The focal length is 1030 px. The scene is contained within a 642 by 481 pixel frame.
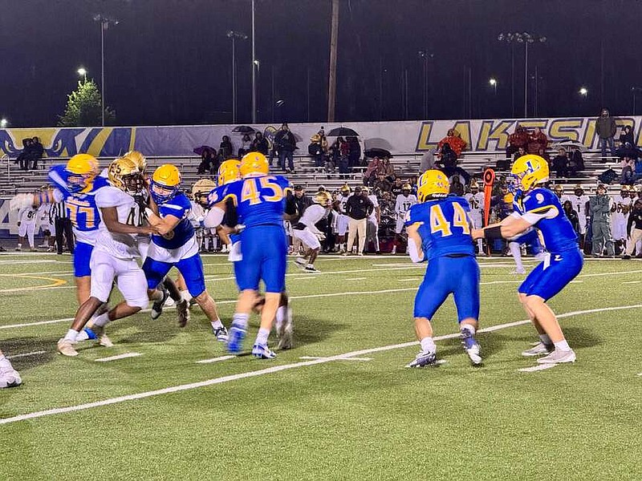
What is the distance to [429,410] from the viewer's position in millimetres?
6762

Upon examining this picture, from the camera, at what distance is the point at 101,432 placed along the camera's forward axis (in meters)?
6.14

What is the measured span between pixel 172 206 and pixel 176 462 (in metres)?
4.79

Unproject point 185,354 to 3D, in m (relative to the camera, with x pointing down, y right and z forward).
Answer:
(1.04, -1.23, 9.40)

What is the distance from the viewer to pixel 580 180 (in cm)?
3092

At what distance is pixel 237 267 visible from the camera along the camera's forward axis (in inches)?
375

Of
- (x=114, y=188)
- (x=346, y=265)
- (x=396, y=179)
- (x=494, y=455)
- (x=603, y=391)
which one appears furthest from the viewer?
(x=396, y=179)

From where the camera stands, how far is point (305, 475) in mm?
5129

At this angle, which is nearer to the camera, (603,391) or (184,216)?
(603,391)

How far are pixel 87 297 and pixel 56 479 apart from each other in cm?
520

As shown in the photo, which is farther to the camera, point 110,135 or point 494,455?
point 110,135

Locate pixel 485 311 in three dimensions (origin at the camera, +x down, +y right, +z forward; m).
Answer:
(0.88, 2.04, 12.86)

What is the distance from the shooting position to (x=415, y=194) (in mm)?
28219

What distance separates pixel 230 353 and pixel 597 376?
3241 millimetres

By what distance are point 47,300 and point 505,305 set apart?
20.9 ft

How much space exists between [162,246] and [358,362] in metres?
2.76

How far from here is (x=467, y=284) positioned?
8602 millimetres

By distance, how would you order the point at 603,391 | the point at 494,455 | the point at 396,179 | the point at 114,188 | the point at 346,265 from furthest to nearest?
the point at 396,179
the point at 346,265
the point at 114,188
the point at 603,391
the point at 494,455

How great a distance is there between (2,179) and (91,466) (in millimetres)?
32896

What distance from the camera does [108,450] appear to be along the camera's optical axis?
5684 millimetres

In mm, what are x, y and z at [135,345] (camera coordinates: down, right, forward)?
(1026, -1806, 10047)

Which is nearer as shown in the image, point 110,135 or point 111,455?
point 111,455

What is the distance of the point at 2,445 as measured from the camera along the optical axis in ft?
19.0
